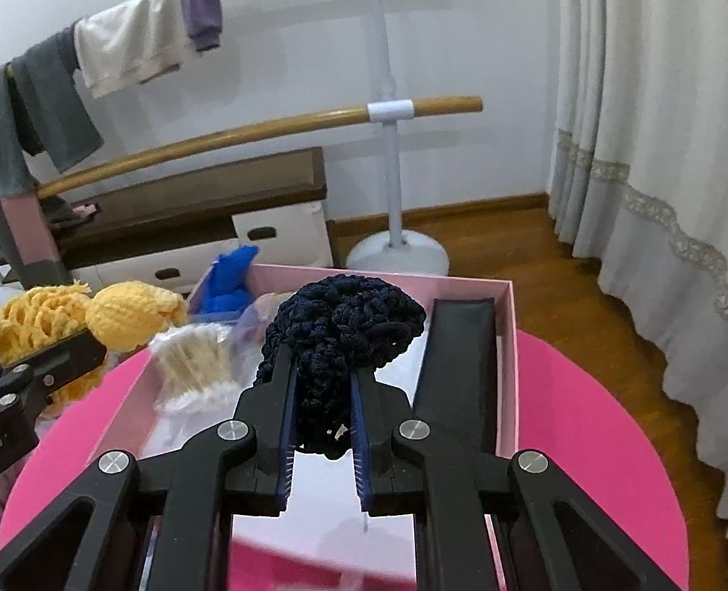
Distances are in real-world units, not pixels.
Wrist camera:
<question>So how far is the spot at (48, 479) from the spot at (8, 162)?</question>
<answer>~122.3 centimeters.</answer>
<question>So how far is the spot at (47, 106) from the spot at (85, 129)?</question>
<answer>~16.3 centimeters.</answer>
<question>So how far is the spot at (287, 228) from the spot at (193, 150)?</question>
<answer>~38.8 centimeters.</answer>
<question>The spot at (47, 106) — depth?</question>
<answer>~77.2 centimeters.</answer>
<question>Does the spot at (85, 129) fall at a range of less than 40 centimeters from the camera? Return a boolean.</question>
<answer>False</answer>
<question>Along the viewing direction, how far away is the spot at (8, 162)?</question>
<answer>~81.7 centimeters.</answer>
